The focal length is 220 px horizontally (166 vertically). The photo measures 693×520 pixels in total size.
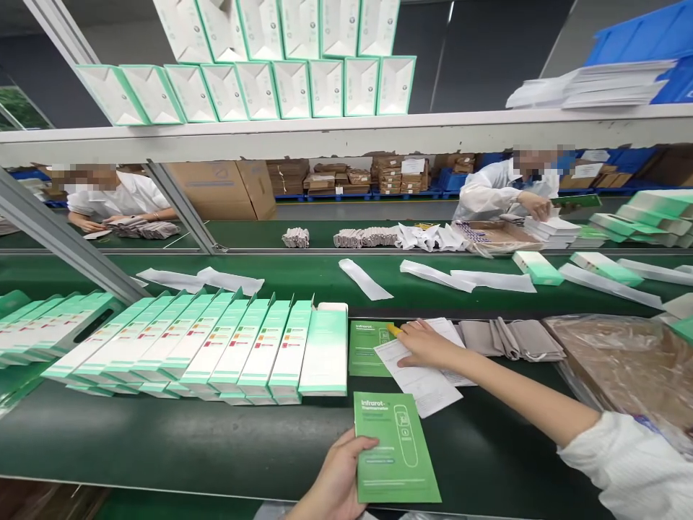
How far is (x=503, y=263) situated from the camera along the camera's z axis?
762 mm

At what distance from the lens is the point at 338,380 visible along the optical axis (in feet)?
1.054

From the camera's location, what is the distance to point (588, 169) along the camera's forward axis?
2.581m

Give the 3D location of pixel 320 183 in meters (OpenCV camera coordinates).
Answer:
(-0.362, -1.393, 3.093)

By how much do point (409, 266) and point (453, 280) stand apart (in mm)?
134

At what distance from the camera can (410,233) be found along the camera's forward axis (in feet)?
2.841

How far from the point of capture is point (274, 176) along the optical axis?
10.021 ft

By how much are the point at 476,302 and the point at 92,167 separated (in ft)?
4.941

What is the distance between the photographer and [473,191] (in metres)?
0.927

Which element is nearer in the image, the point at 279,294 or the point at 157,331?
the point at 157,331

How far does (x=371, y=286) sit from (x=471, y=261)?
0.409 m

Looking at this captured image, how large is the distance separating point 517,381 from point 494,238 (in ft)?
2.645

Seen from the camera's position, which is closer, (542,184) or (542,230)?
(542,230)

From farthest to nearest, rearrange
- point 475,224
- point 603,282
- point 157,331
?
point 475,224 → point 603,282 → point 157,331

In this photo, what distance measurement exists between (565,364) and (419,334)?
0.284 metres

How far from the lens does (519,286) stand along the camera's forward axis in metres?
0.636

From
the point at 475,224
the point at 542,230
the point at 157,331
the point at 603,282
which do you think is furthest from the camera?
the point at 475,224

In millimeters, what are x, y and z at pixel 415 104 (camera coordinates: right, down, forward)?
(954, -2865, 3166)

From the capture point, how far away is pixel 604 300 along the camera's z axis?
0.613 metres

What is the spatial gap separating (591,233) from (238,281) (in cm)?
119.8

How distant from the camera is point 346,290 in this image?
0.684 m

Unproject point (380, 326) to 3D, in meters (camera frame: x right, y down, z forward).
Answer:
(0.080, 0.209, 0.530)
